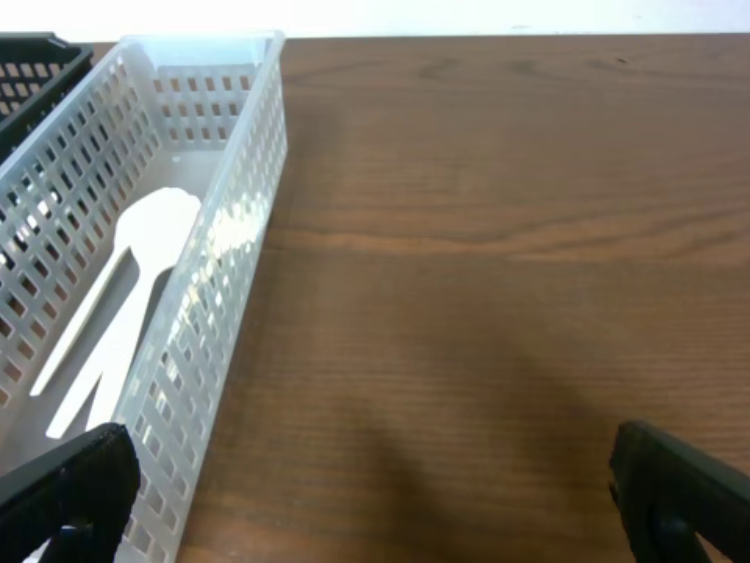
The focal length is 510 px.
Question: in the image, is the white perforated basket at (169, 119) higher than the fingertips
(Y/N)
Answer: Y

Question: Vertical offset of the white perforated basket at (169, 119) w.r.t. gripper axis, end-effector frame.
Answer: 0.021 m up

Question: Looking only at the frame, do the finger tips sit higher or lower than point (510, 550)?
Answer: higher

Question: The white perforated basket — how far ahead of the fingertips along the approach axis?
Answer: 0.336 m

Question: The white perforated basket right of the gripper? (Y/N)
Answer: N

